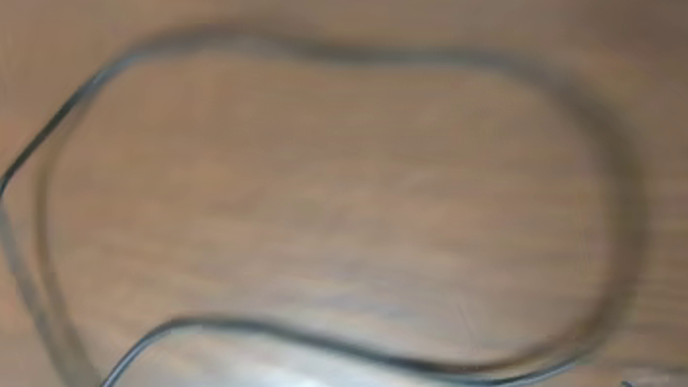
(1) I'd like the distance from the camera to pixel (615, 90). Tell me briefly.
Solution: Somewhere near 29.8 centimeters.
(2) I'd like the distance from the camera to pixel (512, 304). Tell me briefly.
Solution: Somewhere near 30.5 centimeters.
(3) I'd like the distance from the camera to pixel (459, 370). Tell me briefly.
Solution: Somewhere near 30.9 centimeters.
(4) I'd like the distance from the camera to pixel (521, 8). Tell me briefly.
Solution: Somewhere near 31.0 centimeters.
